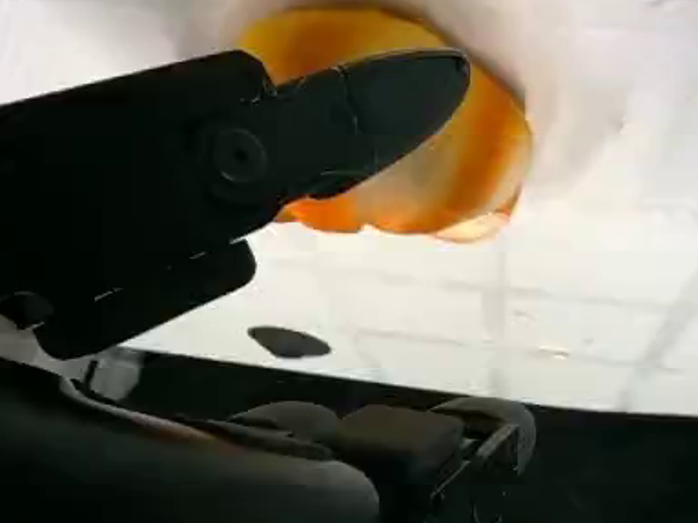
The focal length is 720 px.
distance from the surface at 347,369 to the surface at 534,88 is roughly 32.2 cm
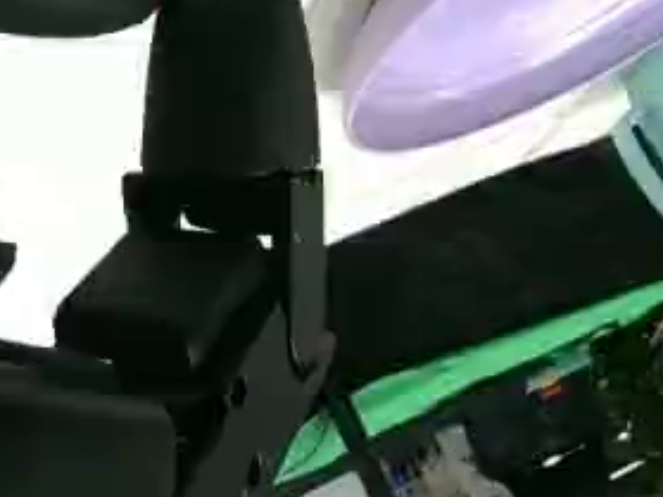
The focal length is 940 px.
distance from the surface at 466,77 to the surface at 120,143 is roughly 15.2 cm
